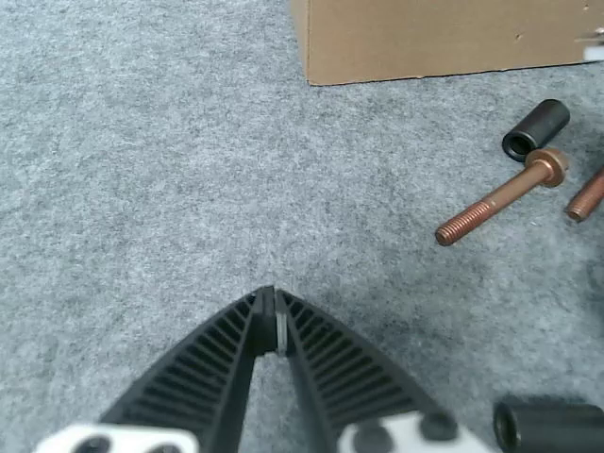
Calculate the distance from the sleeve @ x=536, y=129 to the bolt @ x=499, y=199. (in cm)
Roughly 4.5 cm
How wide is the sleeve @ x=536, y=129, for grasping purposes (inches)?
Roughly 0.7 in
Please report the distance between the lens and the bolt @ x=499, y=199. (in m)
Roughly 0.200 m
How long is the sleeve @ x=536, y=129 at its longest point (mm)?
Roughly 38 mm
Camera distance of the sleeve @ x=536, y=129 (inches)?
Roughly 8.3 in
